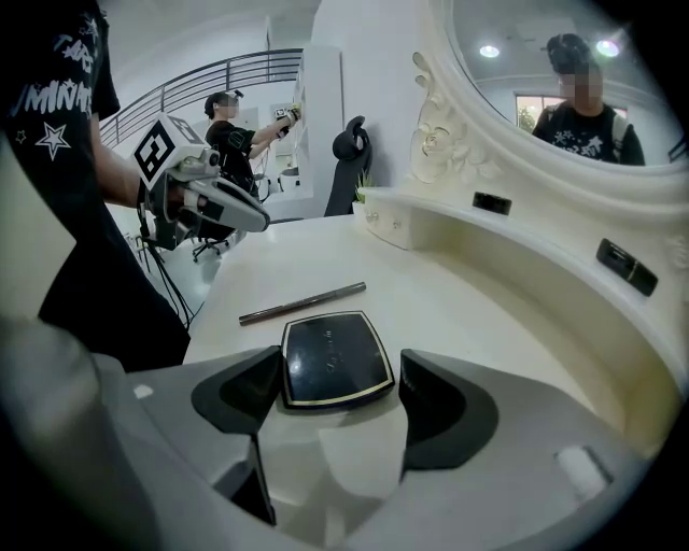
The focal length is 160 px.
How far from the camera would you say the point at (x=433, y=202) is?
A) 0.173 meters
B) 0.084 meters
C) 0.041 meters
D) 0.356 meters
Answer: A
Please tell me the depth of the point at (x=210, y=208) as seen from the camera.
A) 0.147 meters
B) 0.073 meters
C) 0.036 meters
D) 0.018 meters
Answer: A
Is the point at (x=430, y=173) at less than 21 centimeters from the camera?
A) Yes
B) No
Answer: B
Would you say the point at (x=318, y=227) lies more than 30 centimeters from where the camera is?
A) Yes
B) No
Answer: A
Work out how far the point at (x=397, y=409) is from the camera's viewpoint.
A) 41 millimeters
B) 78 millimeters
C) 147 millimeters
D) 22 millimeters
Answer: B
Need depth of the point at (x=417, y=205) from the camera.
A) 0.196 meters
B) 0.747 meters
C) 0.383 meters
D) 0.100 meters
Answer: A
